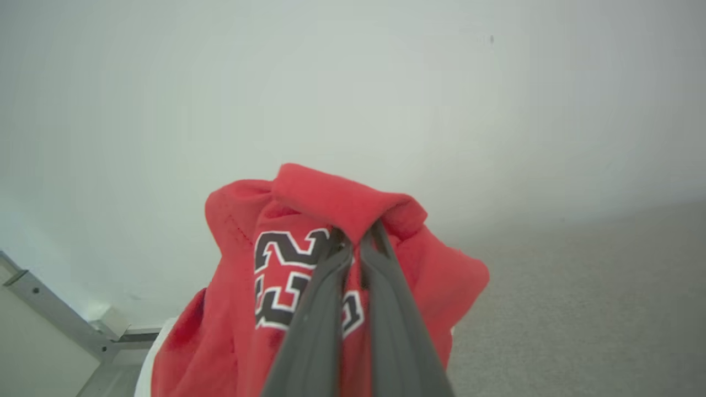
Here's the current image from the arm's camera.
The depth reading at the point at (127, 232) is 55.7 centimeters.
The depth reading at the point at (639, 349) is 23.6 centimeters.
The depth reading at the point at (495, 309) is 30.8 centimeters.
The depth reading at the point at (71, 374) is 64.1 centimeters.
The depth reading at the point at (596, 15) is 36.7 centimeters.
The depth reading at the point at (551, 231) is 53.3 centimeters.
